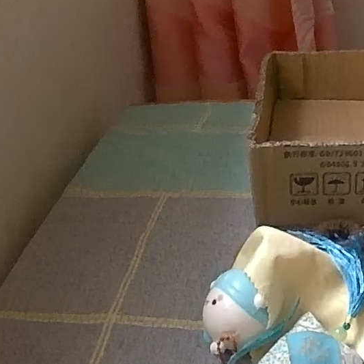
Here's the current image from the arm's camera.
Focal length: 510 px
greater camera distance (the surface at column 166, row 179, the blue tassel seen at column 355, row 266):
The surface at column 166, row 179.
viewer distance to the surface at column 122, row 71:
30 inches.
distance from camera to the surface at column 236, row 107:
24 inches.
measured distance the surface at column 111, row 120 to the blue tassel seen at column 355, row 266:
19 inches.
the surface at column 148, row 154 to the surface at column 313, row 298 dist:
11 inches.
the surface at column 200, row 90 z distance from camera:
35 inches.
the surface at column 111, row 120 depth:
28 inches.
